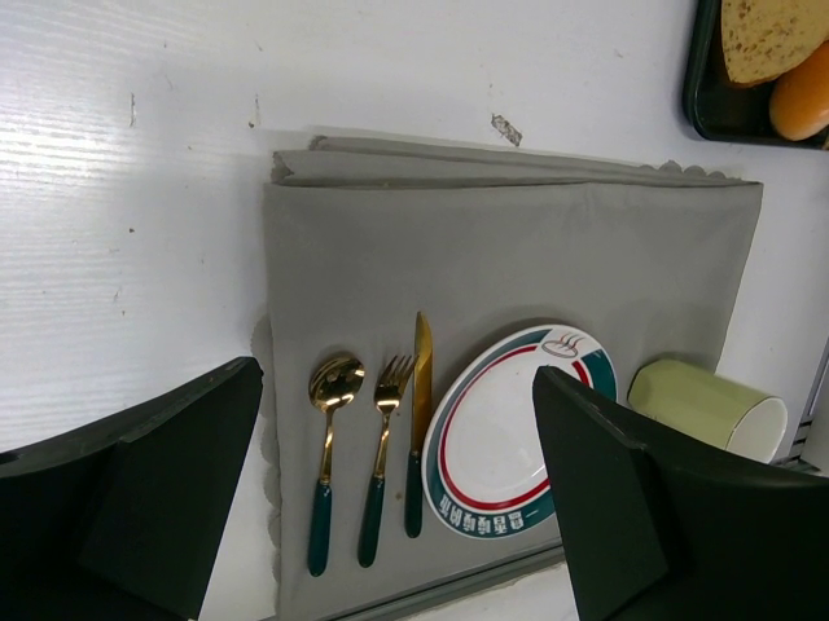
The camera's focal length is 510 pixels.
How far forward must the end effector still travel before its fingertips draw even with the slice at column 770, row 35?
about 34.5 centimetres
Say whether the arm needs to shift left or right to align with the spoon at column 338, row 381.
left
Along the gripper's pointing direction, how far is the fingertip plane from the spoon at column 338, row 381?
about 10.3 centimetres
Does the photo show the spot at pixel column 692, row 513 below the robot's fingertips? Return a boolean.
true
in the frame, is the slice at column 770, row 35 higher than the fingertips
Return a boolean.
true
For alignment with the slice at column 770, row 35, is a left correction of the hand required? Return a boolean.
false
